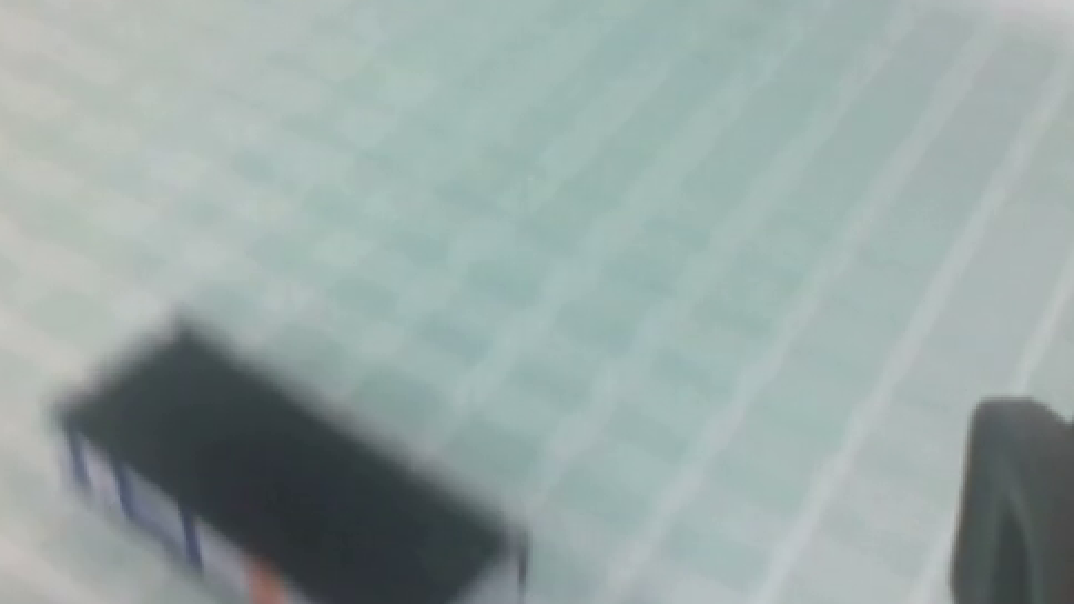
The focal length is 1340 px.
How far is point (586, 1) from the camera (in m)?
0.845
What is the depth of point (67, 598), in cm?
50.5
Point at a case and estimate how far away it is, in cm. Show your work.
Position in the image: (280, 522)
Opposite edges: (218, 601), (351, 429)
Span in the image = √((351 - 218)² + (601 - 429)²) = 217 px
Actual span ≈ 7.8 cm
Distance = focal length · actual span / span in the image = 1340 · 7.8 / 217 = 48.2 cm
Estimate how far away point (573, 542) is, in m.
0.537
